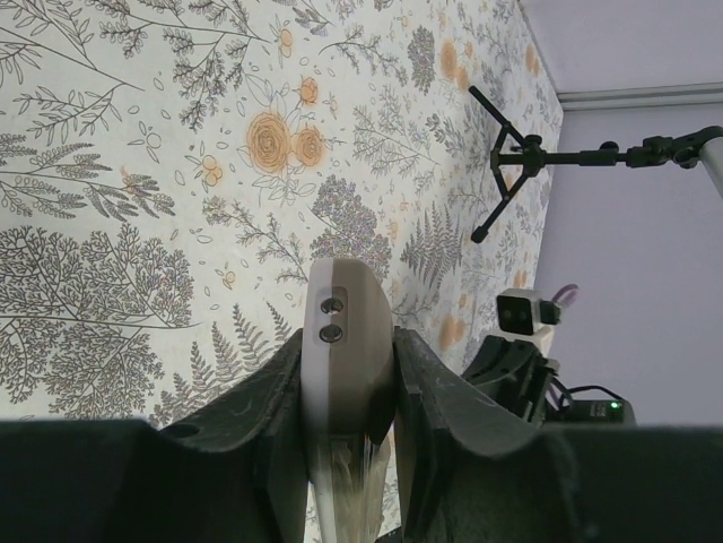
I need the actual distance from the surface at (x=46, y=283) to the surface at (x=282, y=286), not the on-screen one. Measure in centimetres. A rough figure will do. 16cm
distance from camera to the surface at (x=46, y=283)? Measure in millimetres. 223mm
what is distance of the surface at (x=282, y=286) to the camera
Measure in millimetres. 353mm
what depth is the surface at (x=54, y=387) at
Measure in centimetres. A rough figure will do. 23cm
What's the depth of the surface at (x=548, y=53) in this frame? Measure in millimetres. 837mm
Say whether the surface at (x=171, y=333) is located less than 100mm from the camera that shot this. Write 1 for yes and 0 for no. 0
